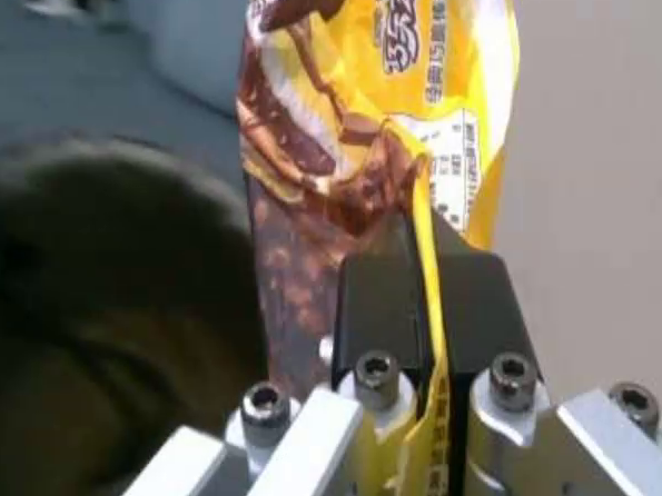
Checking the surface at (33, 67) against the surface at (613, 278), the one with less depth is the surface at (613, 278).
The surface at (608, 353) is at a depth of 77.0 cm.
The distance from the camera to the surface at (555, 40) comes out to 73.8 cm.
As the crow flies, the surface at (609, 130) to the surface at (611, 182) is 5.4 cm.
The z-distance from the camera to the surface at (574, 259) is 78.2 cm.
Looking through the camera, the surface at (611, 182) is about 71.8 cm away.
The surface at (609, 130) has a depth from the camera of 70.6 cm.
